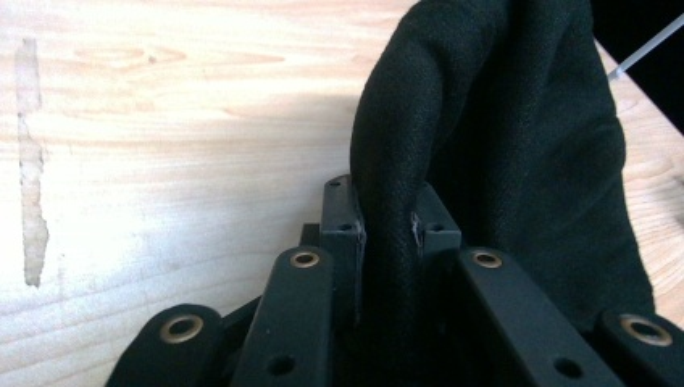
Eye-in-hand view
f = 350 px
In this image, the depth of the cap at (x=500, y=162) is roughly 11.4 cm.
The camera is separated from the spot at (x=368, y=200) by 8.9 cm.
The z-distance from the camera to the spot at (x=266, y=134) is 23.1 cm.
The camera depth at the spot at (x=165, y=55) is 23.2 cm.
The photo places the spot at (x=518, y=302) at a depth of 6.1 cm.
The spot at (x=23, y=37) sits 20.1 cm from the camera.
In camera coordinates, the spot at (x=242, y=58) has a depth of 25.7 cm.
